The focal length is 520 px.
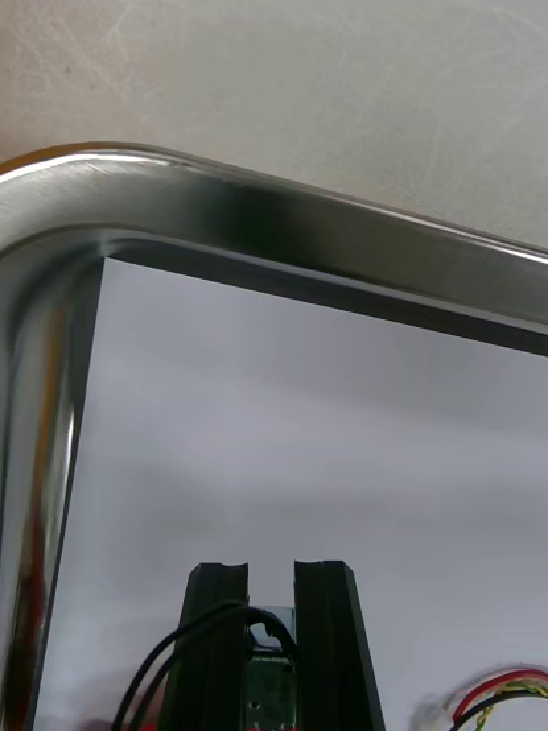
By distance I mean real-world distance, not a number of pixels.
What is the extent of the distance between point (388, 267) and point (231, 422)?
0.186 feet

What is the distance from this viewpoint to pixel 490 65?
0.324 feet

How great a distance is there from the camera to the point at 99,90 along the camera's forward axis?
9.4 cm

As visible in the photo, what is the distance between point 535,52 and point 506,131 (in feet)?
0.050

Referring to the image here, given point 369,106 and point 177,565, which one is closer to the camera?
point 369,106

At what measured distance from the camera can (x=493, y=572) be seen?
15.1cm

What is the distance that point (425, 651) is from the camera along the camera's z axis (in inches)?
6.35

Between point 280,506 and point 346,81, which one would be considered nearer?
point 346,81

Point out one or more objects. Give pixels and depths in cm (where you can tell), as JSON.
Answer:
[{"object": "shiny metal tray", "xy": [304, 223], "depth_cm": 7.9}, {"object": "thin black cable", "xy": [152, 686]}]

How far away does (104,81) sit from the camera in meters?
0.094

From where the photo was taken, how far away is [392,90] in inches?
3.90

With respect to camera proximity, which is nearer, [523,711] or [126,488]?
[126,488]

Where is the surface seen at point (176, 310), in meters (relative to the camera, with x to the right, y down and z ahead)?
(-0.021, -0.012, 0.109)

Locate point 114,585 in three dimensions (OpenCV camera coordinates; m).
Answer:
(-0.042, 0.057, 0.139)

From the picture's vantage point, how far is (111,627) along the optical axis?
14.5 centimetres

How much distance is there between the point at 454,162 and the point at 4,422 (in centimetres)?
10.6

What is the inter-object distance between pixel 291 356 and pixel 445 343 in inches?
1.42

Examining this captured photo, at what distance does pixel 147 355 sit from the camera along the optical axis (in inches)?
4.44
